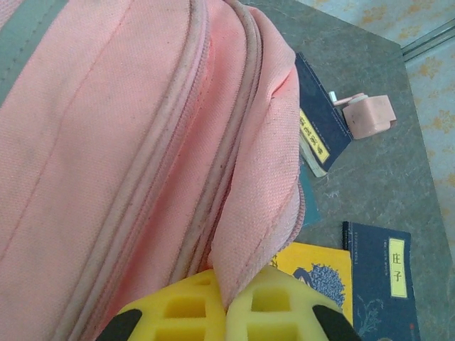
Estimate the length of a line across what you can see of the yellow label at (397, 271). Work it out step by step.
True size ≈ 9.4 cm
Edge pixels: (396, 238), (399, 297)
Size in the image = √((399 - 396)² + (297 - 238)²) = 59 px
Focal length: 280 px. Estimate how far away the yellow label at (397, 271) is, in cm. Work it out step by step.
Depth = focal length · true size / size in the image = 280 · 9.4 / 59 = 44.6 cm
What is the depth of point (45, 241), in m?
0.101
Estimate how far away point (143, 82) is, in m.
0.109
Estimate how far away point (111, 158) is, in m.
0.103
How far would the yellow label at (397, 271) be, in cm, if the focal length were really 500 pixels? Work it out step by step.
Depth = focal length · true size / size in the image = 500 · 9.4 / 59 = 79.7 cm
